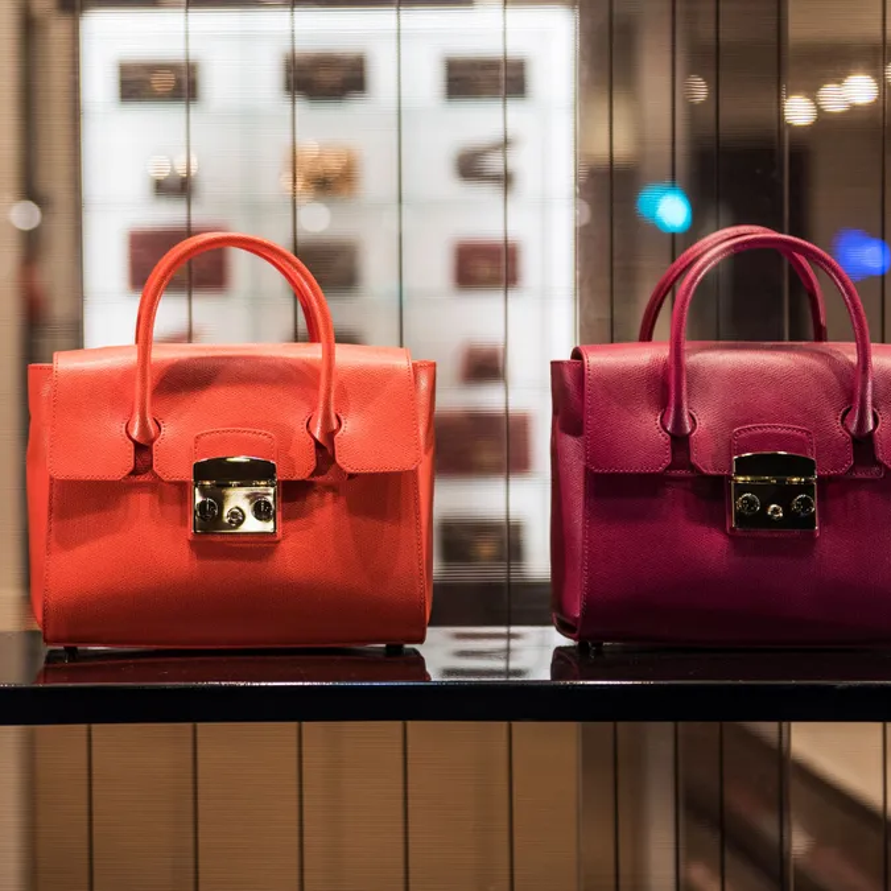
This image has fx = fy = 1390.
Measure the width of the orange leather handbag at 230,483 from the image. -> 0.249 m.
At what distance from the camera does the orange leather handbag at 230,483 appear? -> 0.826 m.
